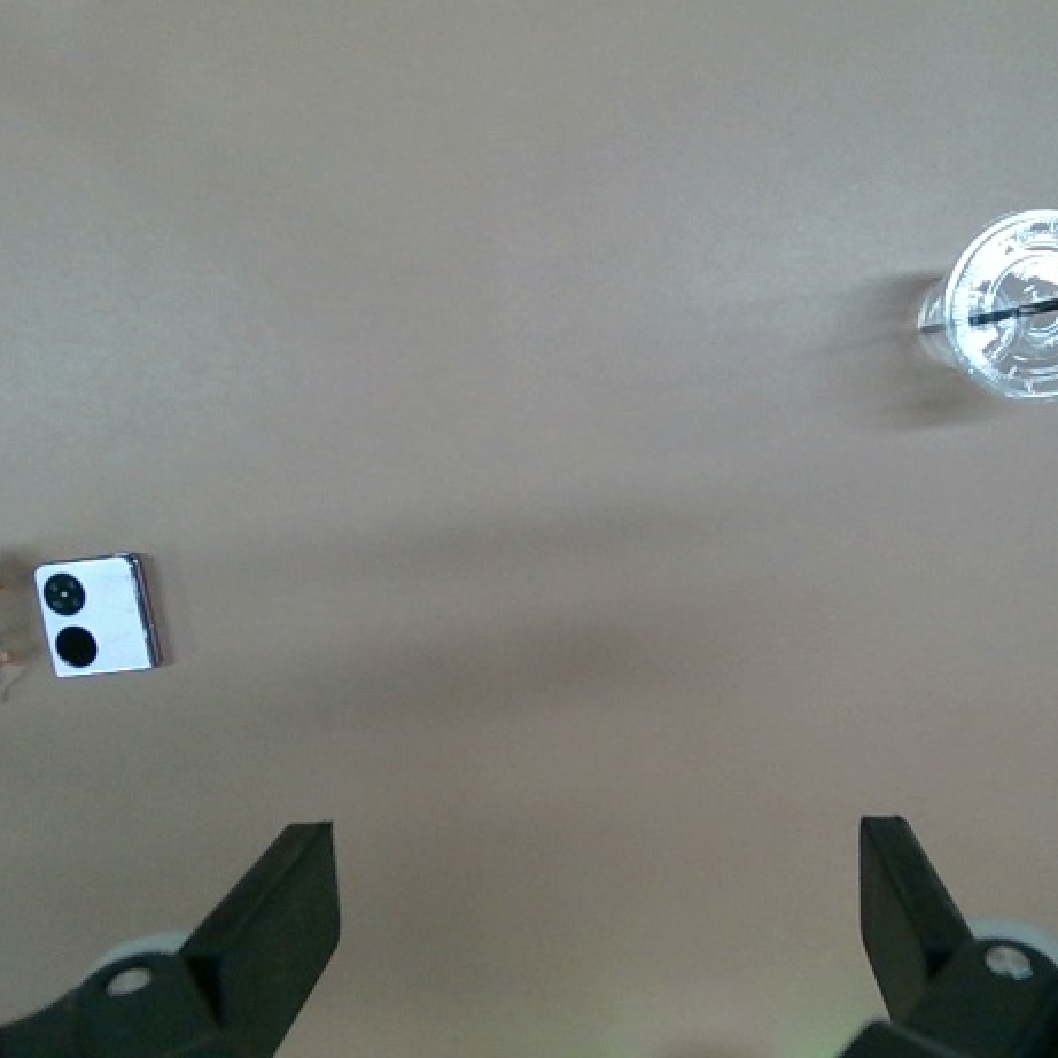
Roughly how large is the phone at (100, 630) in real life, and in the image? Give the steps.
Real span ~ 8.4 cm
Endpoints: (86, 561), (109, 673)
Span in the image = sqrt((109 - 86)**2 + (673 - 561)**2) = 114 px
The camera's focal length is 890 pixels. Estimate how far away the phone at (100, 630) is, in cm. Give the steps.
Distance = focal length * real span / span in the image = 890 * 8.4 / 114 = 65.6 cm
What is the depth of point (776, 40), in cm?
57.0
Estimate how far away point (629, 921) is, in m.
0.670
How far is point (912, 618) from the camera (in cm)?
62.3
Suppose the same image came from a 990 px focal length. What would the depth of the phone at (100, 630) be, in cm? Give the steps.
Distance = focal length * real span / span in the image = 990 * 8.4 / 114 = 72.9 cm
